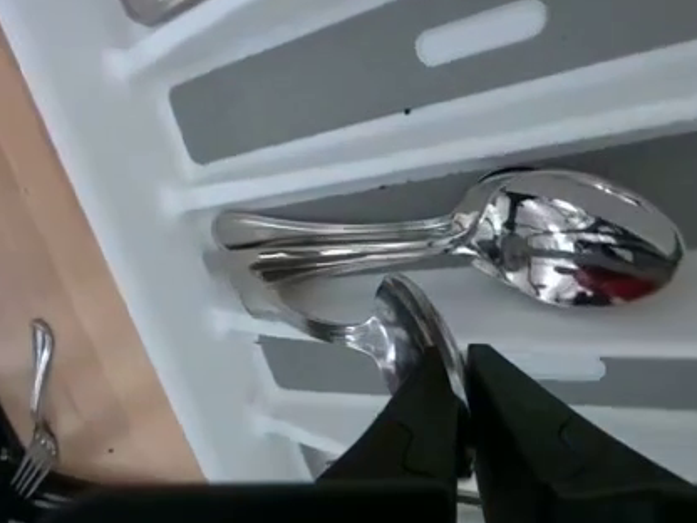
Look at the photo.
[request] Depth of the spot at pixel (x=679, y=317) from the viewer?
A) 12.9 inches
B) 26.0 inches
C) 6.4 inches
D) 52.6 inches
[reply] C) 6.4 inches
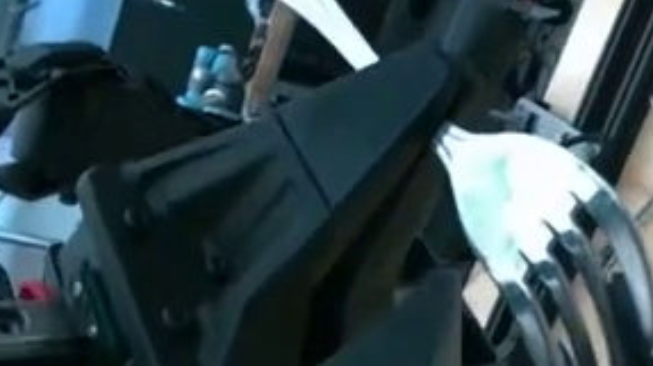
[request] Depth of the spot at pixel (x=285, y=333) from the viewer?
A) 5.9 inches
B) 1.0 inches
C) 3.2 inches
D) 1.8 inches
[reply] A) 5.9 inches
